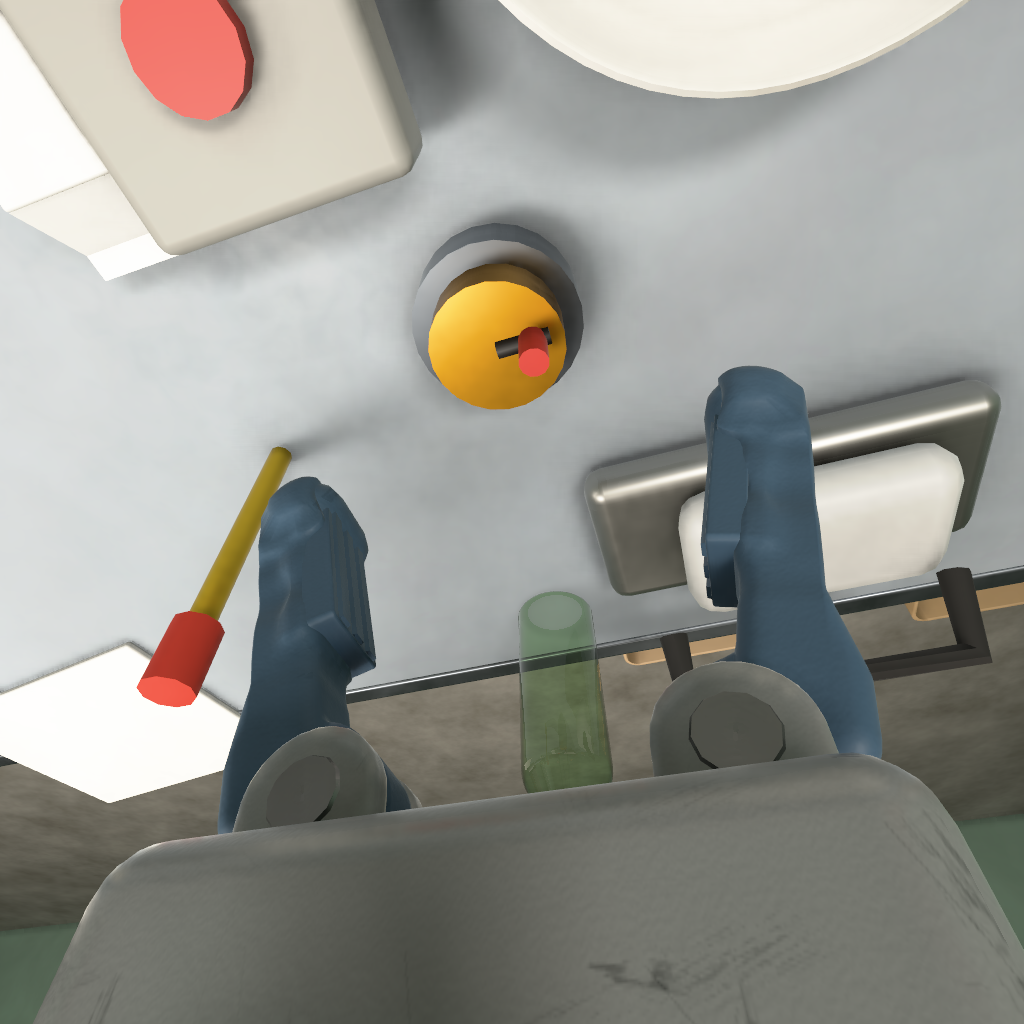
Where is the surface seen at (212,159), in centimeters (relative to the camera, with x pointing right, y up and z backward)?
(-12.7, 15.0, -25.4)

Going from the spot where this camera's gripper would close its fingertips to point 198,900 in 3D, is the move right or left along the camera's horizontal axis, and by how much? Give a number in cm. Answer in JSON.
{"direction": "left", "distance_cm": 2.8}

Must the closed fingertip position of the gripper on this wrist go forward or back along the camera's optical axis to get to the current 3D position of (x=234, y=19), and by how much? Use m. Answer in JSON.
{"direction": "forward", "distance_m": 0.097}

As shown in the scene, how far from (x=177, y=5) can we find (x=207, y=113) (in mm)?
32

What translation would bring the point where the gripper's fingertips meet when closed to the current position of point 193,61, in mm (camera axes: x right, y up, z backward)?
(-121, 159, -101)

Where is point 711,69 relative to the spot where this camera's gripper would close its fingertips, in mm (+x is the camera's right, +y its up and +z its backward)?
(78, 167, -115)

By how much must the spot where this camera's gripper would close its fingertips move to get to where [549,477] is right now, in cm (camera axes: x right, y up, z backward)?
(2.7, 1.7, -34.0)

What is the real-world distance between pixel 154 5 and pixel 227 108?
0.035 metres

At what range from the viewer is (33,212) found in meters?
0.285

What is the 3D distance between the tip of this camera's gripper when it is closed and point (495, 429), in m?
0.315

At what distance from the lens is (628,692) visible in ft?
7.264

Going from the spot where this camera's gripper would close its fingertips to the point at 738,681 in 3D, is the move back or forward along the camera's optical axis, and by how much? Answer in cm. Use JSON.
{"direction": "back", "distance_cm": 5.7}

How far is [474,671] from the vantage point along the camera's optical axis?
62.9cm

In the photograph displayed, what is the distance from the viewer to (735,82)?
23.3 centimetres

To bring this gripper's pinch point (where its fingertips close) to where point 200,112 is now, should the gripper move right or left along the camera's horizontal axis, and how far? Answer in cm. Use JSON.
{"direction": "left", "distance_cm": 12.4}

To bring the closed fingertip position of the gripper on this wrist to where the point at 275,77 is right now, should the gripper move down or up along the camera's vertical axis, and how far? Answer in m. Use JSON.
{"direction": "up", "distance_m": 0.162}

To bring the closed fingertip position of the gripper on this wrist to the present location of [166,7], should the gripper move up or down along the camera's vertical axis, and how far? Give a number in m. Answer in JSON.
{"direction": "up", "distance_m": 0.171}

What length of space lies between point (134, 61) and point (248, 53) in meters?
0.042

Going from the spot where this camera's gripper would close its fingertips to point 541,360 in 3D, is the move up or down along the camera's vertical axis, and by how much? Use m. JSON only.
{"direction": "up", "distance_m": 0.068}

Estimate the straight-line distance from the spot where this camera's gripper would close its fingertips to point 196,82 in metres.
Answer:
0.223
